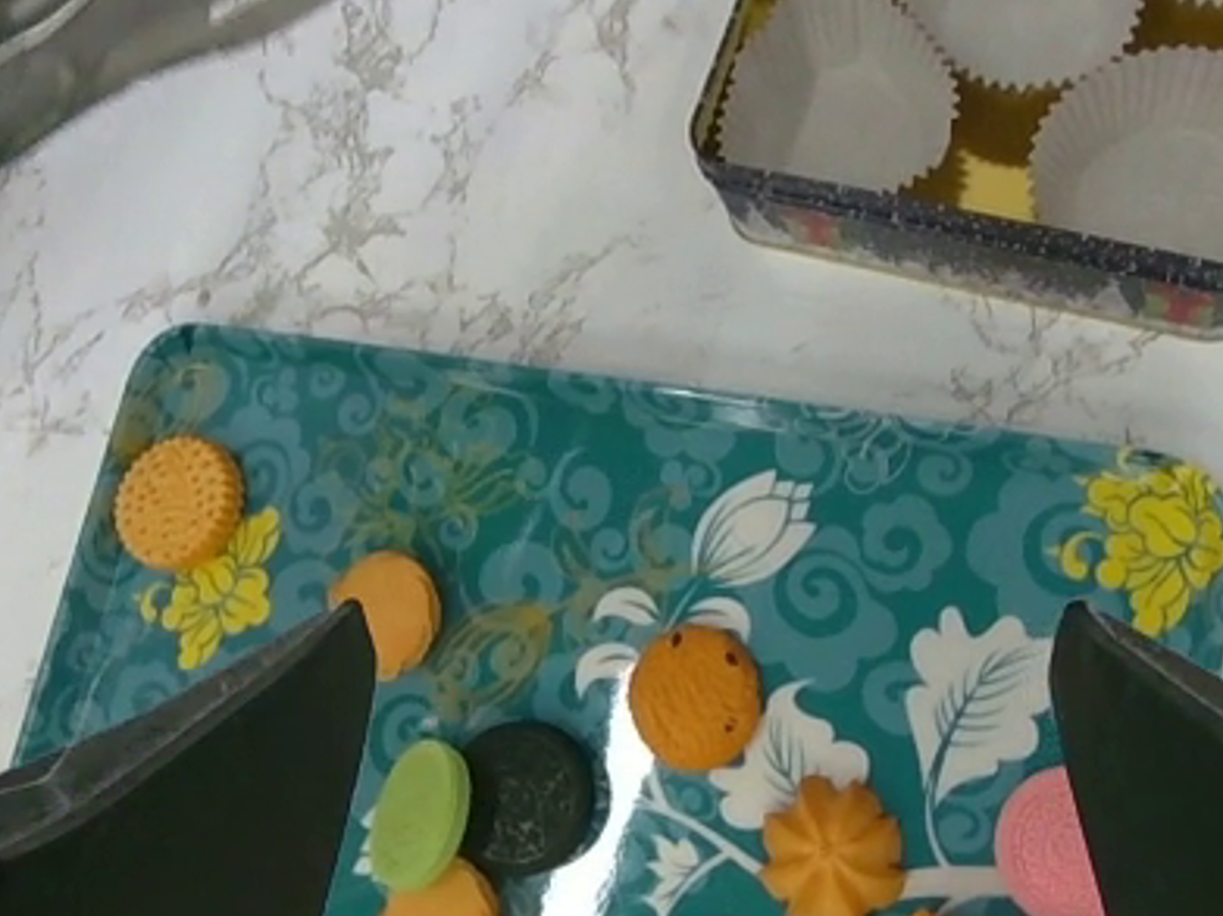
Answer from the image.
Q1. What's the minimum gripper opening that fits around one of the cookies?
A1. about 4.0 centimetres

